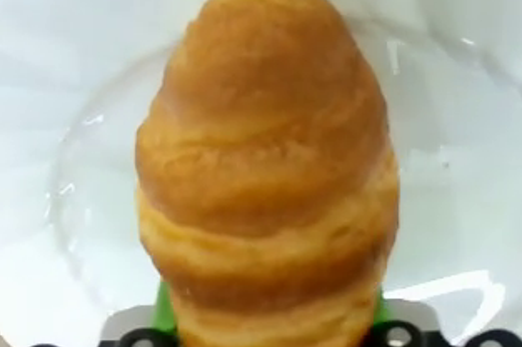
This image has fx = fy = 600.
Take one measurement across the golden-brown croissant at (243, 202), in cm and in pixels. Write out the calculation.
Real span ≈ 4.8 cm
Edges: (137, 202), (399, 202)
Span in pixels = 399 − 137 = 262 px
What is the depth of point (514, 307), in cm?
16.2
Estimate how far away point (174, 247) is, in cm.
10.2
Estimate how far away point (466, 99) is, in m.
0.121
